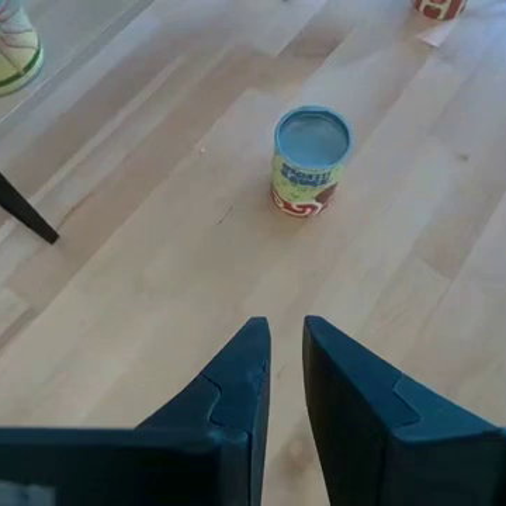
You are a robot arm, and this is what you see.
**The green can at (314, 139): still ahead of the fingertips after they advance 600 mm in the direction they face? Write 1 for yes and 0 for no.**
0

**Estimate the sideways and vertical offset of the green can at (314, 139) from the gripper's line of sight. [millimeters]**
52 mm to the right; 18 mm up

